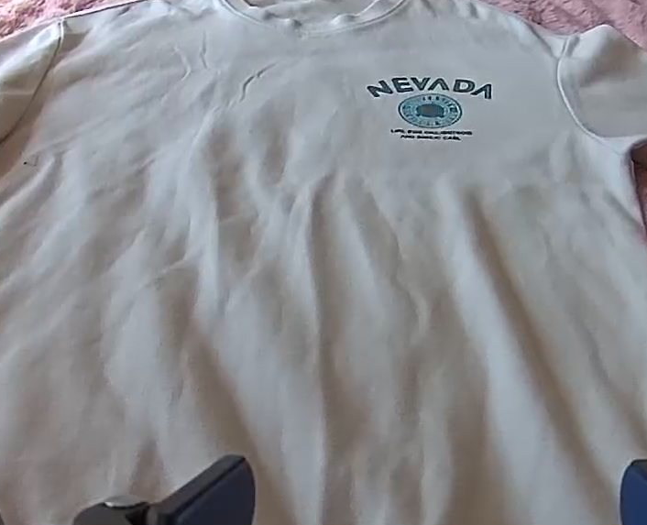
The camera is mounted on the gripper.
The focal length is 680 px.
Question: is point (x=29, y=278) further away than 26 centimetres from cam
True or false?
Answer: true

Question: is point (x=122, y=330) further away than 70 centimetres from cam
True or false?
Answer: false

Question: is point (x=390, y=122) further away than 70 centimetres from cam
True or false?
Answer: false

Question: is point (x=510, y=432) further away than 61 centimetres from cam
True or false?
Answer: false

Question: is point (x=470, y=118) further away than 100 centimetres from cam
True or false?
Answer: false

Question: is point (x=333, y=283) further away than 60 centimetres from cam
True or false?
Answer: false

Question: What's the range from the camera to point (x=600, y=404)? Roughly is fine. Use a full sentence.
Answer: Point (x=600, y=404) appears at a camera distance of 34 centimetres.

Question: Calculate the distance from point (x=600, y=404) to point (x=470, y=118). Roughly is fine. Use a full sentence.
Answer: The straight-line distance between point (x=600, y=404) and point (x=470, y=118) is 26 centimetres.

